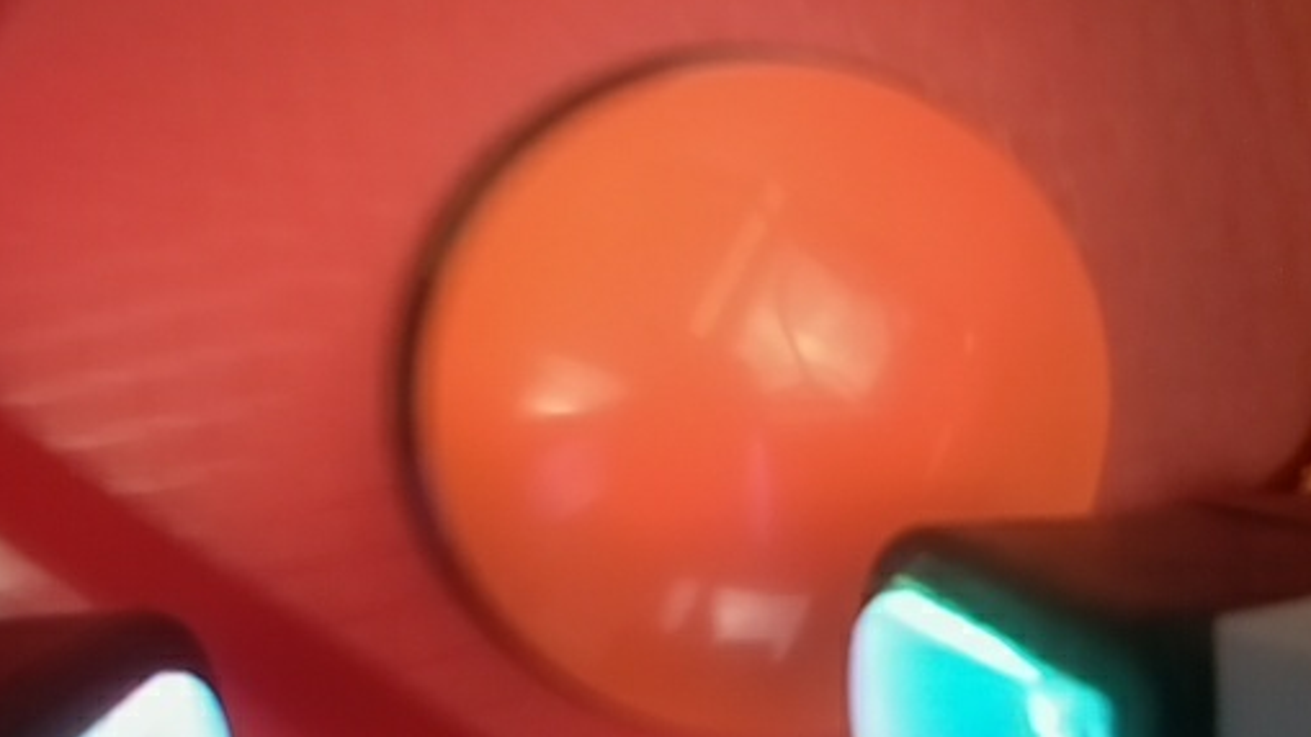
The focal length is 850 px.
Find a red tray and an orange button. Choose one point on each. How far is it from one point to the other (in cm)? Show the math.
Red tray: pixel (194, 9), depth ≈ 11.7 cm
Orange button: pixel (755, 320), depth ≈ 8.3 cm
Offset across the image ≈ 8.3 cm
Depth offset = 11.7 − 8.3 = 3.4 cm
Straight-line distance = √(offset across the image² + depth offset²) = √(8.3² + 3.4²) = 9.0 cm
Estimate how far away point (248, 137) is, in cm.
11.7
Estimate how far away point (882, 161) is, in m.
0.08
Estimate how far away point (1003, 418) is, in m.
0.08
